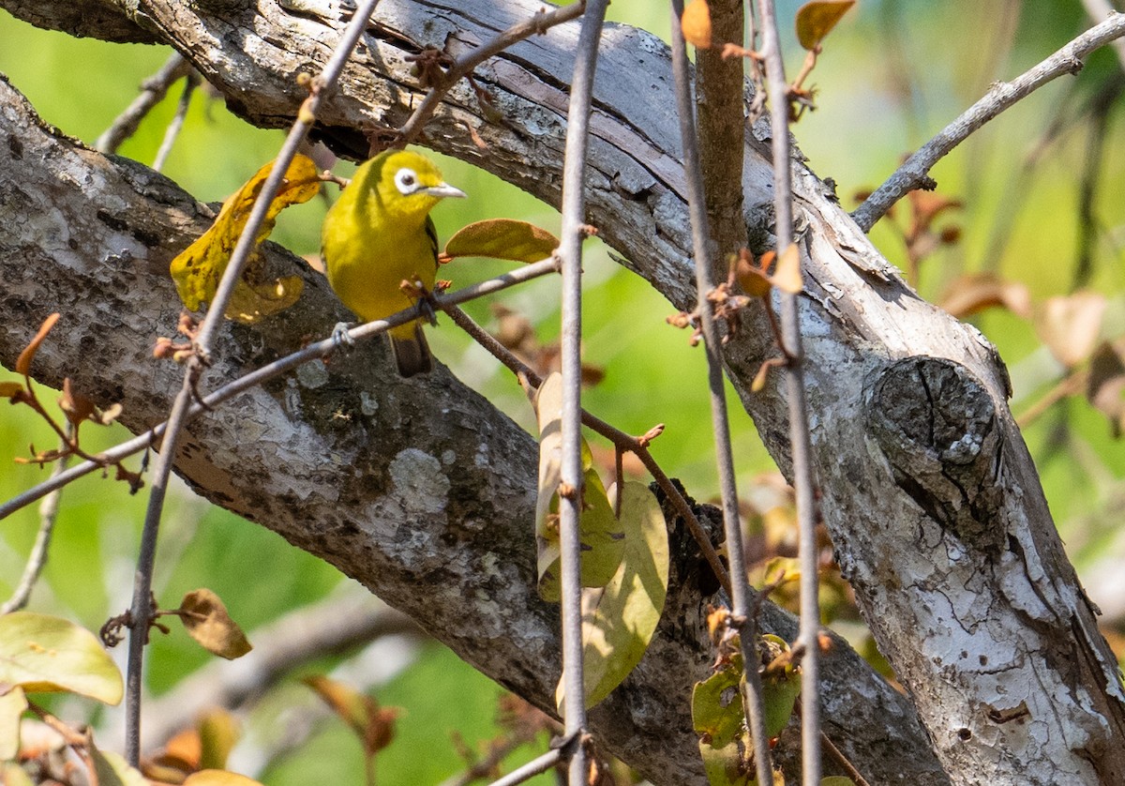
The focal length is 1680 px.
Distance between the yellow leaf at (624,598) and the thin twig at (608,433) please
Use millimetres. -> I'd say 62 millimetres.
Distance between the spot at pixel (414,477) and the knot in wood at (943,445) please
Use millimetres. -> I'd say 251 millimetres.
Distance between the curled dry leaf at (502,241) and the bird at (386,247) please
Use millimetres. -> I'd say 148 millimetres.
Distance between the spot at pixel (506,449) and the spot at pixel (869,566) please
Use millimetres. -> I'd say 190 millimetres.
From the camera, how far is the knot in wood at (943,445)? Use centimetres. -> 65.4 centimetres from the camera.
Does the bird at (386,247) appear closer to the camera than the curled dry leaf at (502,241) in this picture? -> no
